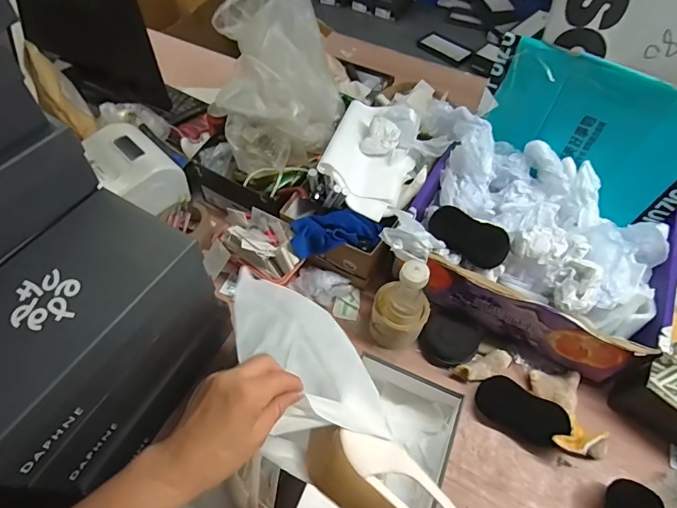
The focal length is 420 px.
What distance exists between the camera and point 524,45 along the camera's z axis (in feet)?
2.194

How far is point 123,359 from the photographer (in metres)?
0.475

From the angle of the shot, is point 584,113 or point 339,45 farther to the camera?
point 339,45

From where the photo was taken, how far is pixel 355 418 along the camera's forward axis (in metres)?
0.411

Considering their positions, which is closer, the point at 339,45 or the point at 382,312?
the point at 382,312

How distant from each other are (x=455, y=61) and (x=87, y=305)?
2433 millimetres

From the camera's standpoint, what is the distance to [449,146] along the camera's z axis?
0.775m

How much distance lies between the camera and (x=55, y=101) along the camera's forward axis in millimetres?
779

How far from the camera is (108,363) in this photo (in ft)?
1.483

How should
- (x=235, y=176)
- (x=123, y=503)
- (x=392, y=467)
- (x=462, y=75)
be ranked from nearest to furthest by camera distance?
(x=123, y=503) → (x=392, y=467) → (x=235, y=176) → (x=462, y=75)

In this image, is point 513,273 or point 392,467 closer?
point 392,467

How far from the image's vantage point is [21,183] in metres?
0.448

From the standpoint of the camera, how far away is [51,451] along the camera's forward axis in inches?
17.25

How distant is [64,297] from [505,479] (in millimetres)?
634

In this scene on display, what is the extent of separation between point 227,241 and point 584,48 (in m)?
0.632

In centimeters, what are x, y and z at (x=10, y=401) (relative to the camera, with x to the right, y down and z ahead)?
(-30.5, 13.7, 38.4)

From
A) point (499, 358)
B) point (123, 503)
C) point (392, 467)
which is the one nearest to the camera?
point (123, 503)

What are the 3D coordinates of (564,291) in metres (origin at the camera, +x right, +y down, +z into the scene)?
(0.313, 0.052, 0.600)

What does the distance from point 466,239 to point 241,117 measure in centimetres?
48.9

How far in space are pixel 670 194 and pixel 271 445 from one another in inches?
28.65

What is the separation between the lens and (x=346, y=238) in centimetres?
72.0

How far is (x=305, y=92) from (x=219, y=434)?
2.081ft

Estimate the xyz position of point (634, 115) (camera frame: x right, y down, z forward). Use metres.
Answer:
(0.433, -0.203, 0.638)
